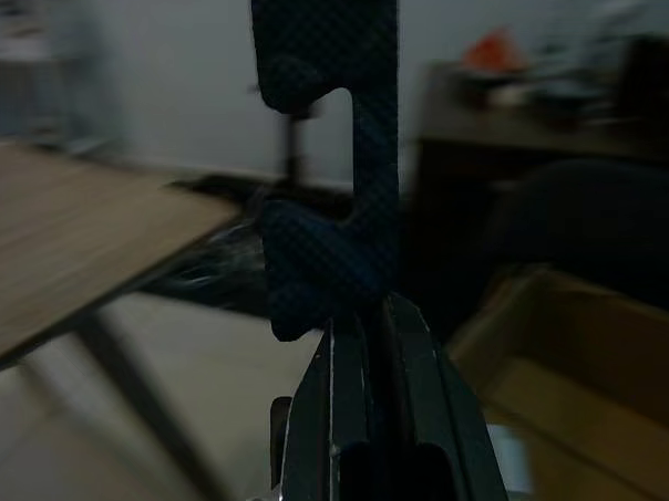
**From this vantage point, how far off is the dark blue notched strip at (377, 156) in meters?**
~0.09 meters

**If you stretched a string from the dark blue notched strip at (377, 156) straight to pixel (327, 244), how long would it be in meters?**
~0.02 meters

**depth check: pixel (327, 244) beyond pixel (119, 217)?**
No

**Distance of pixel (476, 171) relative to pixel (376, 72) in meters?**
~0.84 meters

